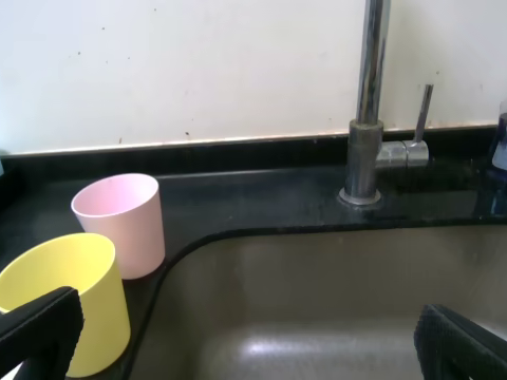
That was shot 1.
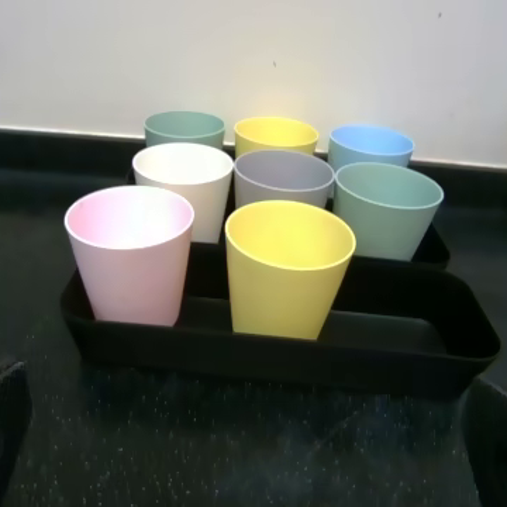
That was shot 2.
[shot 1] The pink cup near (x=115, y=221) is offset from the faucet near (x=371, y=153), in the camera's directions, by 250 millimetres to the left, 69 millimetres down and 93 millimetres back.
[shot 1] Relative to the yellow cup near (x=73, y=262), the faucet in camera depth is farther.
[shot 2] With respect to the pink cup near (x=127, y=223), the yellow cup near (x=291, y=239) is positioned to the right in the frame.
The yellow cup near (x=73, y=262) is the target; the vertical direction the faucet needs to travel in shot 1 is down.
